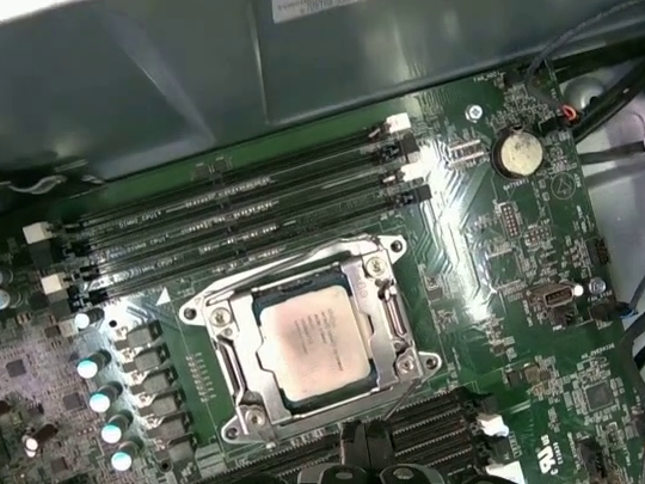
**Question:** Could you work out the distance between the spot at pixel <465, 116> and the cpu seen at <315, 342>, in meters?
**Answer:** The vector from the spot at pixel <465, 116> to the cpu seen at <315, 342> has a length of 0.121 meters.

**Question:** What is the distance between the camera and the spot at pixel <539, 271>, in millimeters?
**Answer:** The spot at pixel <539, 271> lies at roughly 220 millimeters from the camera.

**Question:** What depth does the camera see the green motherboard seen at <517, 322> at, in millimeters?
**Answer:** The estimated depth of the green motherboard seen at <517, 322> from the camera is 219 millimeters.

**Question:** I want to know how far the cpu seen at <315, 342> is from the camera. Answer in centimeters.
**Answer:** The camera sees the cpu seen at <315, 342> at a depth of 20.2 centimeters.

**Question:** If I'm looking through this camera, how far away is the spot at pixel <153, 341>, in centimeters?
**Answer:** The spot at pixel <153, 341> sits 20.1 centimeters from the camera.

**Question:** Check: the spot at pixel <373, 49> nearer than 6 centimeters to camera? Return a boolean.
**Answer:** false

